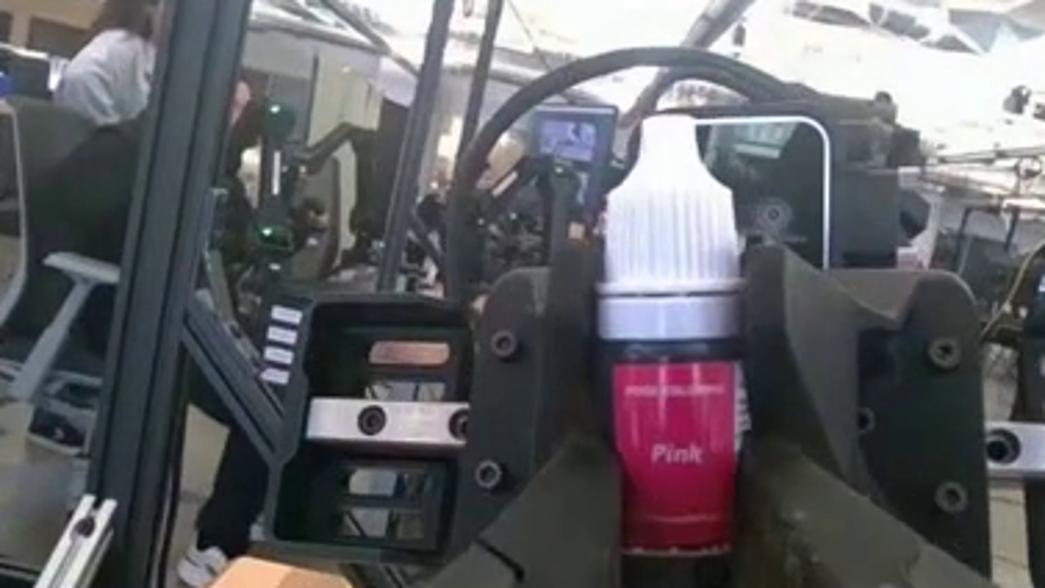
length the bottle please
49 millimetres.

How wide is the bottle, so I know how far to open the claw?
15 millimetres.

Let me know the depth of the bottle.
99 millimetres.

